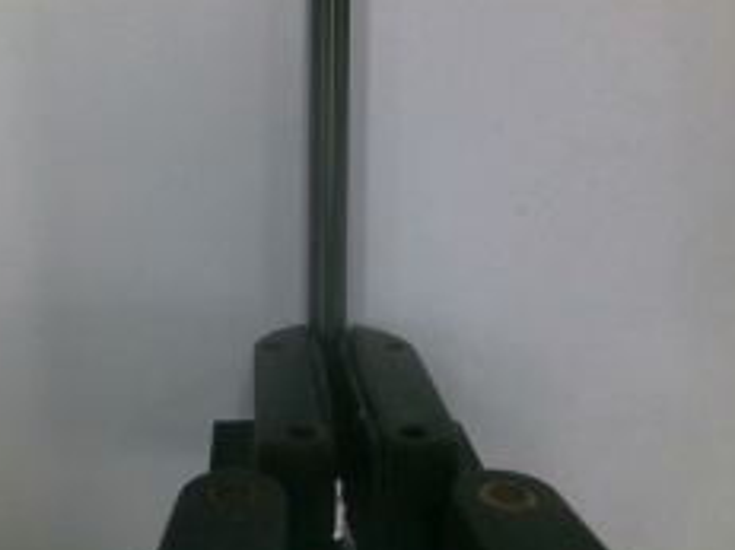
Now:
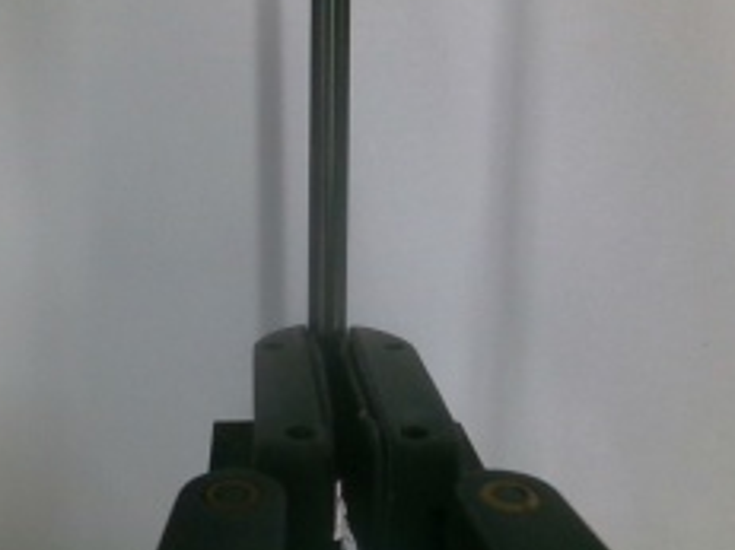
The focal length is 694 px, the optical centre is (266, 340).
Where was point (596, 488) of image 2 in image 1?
hidden
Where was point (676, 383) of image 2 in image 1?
[488, 257]
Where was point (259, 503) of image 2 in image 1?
on the gripper
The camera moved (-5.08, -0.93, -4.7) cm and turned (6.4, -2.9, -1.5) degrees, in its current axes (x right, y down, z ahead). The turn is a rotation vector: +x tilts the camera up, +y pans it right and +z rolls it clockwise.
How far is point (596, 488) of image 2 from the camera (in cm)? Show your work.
In image 1: hidden, so can't triangulate
Estimated depth ≈ 15.3 cm
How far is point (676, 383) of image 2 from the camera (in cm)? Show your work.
In image 1: (488, 257)
Lens distortion: small
Corrected for the turn = (488, 257) rotated by (-6.4, 2.9, 1.5) degrees = (527, 340)
Shift in x = 527 - 676 = -149 px
Pixels from centre = 527 - 266 = 261 px
Depth = (focal length * move right - pixels from centre * move ahead) / shift = (694 * (-5.08) - 261 * (-4.7)) / (-149) = (-3525.52 - (-1226.7)) / (-149) = -2298.82 / (-149) = 15.4 cm
